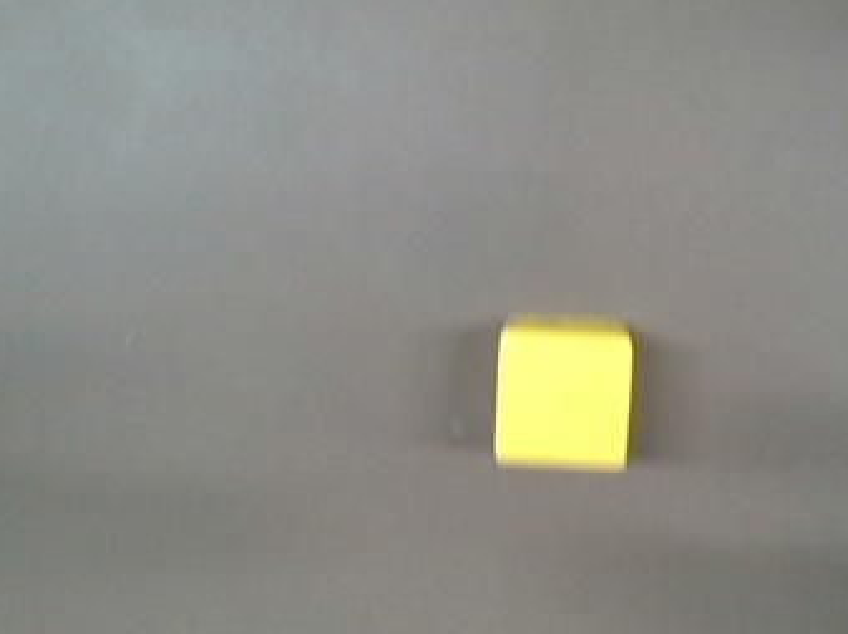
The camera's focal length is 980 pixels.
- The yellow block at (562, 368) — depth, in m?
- The camera is 0.356 m from the yellow block at (562, 368).
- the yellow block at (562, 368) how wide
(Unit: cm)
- About 4.9 cm across.
